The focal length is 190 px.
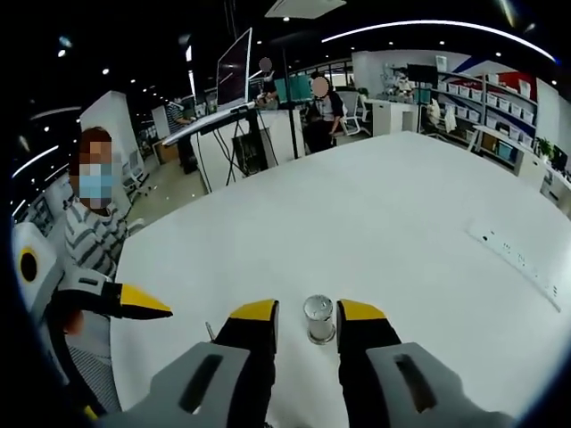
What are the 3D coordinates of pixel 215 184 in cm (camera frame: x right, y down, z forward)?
(-86.8, -36.5, 186.4)

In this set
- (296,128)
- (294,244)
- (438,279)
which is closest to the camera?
(438,279)

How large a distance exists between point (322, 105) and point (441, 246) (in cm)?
215.9

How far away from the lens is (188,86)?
3.374m

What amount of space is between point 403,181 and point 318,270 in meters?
0.281

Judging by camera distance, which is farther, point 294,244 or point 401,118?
point 401,118

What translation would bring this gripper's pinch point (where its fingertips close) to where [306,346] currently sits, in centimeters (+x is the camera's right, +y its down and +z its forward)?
(0.5, 5.4, 1.7)

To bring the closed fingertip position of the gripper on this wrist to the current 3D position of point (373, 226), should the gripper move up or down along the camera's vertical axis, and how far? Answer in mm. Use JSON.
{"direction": "up", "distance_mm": 49}

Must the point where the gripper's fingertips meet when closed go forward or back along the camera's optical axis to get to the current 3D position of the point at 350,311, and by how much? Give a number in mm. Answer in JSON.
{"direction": "back", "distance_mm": 39}

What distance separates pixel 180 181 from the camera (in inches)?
108.15

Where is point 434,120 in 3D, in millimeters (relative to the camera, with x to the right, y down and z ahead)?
(2625, -1871, 2554)

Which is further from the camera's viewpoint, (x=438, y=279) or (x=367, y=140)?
(x=367, y=140)

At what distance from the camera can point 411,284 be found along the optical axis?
173 mm

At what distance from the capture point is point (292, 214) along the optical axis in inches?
12.01

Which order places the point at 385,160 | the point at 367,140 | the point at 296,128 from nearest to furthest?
1. the point at 385,160
2. the point at 367,140
3. the point at 296,128

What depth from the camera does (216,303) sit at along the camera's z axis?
0.188 meters

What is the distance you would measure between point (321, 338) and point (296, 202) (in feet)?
0.761

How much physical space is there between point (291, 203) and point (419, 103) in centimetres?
370.6

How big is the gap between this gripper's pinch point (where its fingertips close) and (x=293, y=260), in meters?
0.104

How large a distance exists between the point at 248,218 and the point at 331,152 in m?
0.342

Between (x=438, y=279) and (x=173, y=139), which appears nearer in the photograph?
(x=438, y=279)

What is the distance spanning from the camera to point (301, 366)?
0.128m

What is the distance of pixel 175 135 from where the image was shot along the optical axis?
0.354 m

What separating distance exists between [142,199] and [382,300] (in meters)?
3.738

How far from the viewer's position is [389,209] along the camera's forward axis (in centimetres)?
28.3

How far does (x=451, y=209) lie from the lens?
25.8 centimetres

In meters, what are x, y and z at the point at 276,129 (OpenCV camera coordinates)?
(-0.217, -0.924, 1.814)
